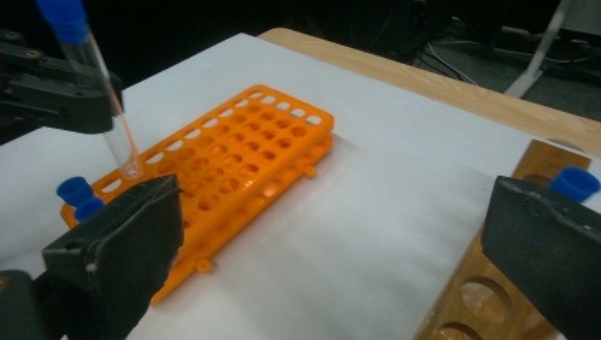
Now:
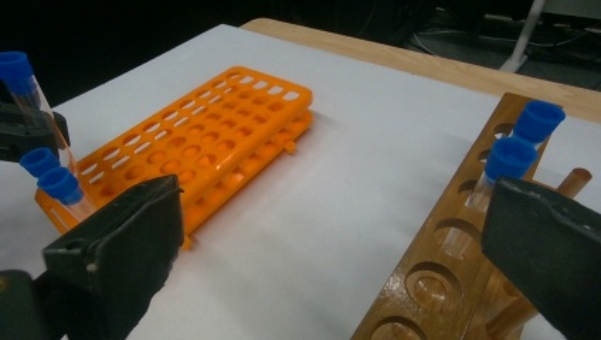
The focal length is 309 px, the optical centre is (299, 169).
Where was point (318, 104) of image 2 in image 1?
[338, 127]
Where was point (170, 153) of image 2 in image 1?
[193, 175]
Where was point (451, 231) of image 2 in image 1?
[478, 289]
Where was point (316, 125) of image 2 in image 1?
[336, 149]
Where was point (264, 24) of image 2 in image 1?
[282, 35]
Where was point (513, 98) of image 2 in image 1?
[540, 147]
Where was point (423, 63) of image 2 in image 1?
[442, 86]
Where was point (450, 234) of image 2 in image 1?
[477, 292]
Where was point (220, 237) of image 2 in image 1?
[239, 261]
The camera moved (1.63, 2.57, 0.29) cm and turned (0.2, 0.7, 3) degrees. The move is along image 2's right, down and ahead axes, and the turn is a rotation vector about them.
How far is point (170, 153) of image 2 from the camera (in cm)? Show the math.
Match in image 1: (193, 175)
Lens distortion: small
Without the rotation = (193, 175) rotated by (-0.2, -0.7, -3) degrees = (189, 182)
Disparity in y = 182 - 153 = 29 px
Pixels from centre = 182 - 169 = 13 px
Depth = (focal length * move down - pixels from centre * move ahead) / disparity = (309 * 2.57 - 13 * 0.29) / 29 = (794.13 - 3.77) / 29 = 790.36 / 29 = 27.3 cm
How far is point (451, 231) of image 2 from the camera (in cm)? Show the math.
Match in image 1: (478, 289)
Lens distortion: small
Without the rotation = (478, 289) rotated by (-0.2, -0.7, -3) degrees = (479, 280)
Disparity in y = 280 - 231 = 49 px
Pixels from centre = 280 - 169 = 111 px
Depth = (focal length * move down - pixels from centre * move ahead) / disparity = (309 * 2.57 - 111 * 0.29) / 49 = (794.13 - 32.19) / 49 = 761.94 / 49 = 15.5 cm
